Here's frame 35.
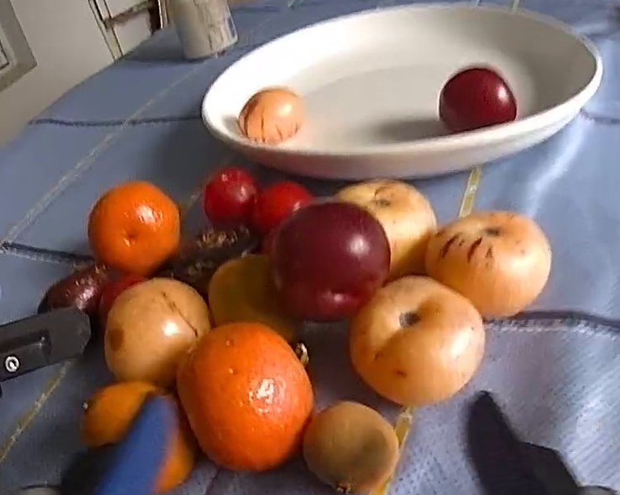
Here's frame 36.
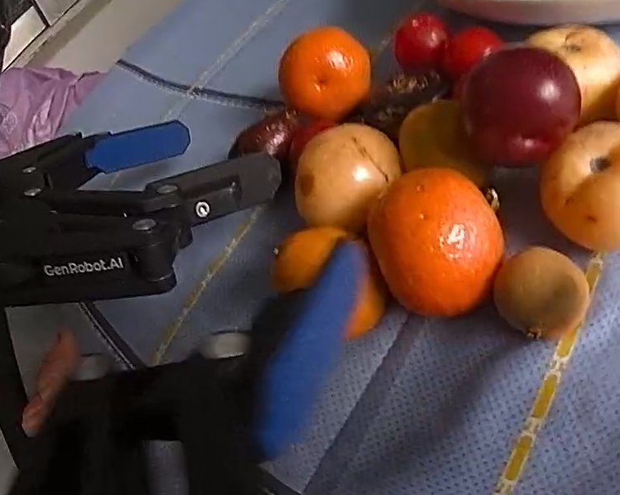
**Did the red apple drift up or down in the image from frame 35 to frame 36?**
up

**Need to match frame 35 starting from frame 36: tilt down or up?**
up

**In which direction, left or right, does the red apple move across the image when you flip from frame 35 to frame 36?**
right

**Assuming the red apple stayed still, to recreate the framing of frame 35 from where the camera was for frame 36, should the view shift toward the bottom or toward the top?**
toward the top

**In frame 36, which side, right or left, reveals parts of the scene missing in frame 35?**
left

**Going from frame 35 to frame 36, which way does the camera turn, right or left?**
left

